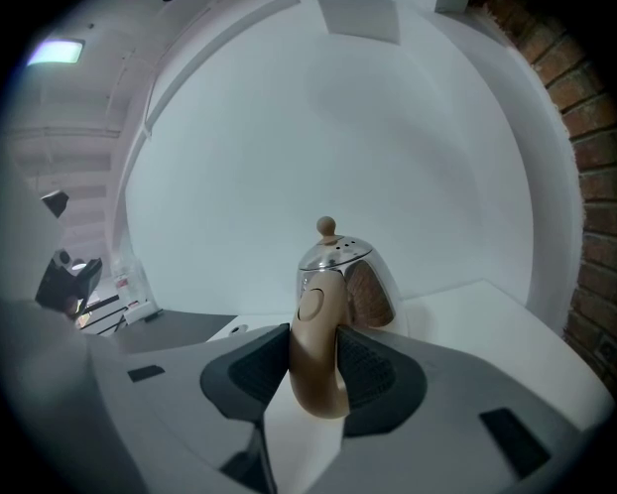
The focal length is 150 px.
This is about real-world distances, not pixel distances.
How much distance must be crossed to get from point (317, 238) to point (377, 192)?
0.178m

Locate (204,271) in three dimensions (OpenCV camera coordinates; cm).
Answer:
(-43.9, 10.2, 55.5)

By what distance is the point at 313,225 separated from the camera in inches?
14.67

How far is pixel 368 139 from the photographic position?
28.9 cm

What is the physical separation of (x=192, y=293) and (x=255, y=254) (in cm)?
50.5

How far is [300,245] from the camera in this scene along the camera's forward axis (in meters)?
0.395

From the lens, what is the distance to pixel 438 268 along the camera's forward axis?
287mm

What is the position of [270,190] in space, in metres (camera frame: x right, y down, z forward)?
(-0.106, -0.156, 0.395)

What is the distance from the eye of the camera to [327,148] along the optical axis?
0.324 meters

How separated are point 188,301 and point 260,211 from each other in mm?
706

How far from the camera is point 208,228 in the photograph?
504mm

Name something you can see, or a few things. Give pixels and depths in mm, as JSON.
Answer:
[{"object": "handle", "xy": [315, 347], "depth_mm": 90}]

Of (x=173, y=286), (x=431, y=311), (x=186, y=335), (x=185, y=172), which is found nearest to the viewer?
(x=431, y=311)

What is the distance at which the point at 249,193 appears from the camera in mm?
419

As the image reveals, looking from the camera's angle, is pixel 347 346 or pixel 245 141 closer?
pixel 347 346

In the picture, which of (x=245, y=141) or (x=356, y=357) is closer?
(x=356, y=357)

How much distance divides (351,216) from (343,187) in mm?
70

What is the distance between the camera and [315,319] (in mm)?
98
